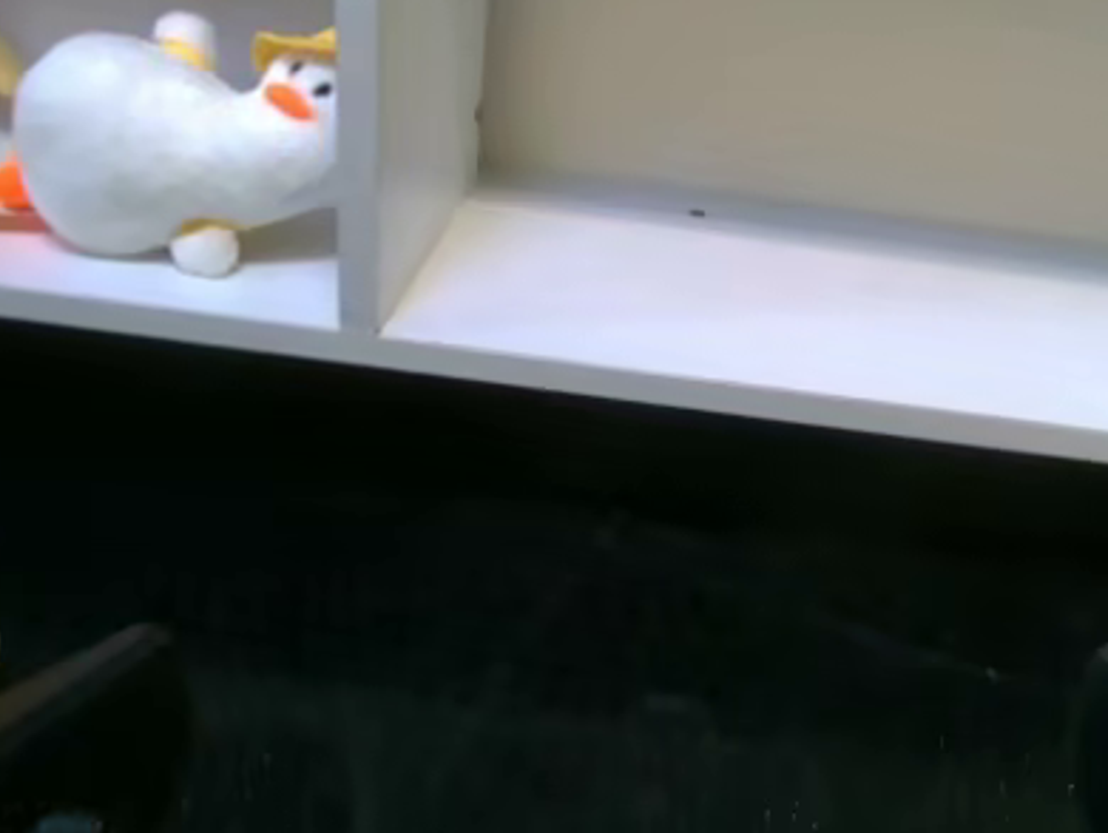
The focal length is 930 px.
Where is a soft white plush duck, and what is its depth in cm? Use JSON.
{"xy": [166, 160], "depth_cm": 30.6}
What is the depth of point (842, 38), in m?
0.450
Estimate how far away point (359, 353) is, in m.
0.310
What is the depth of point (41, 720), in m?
0.077
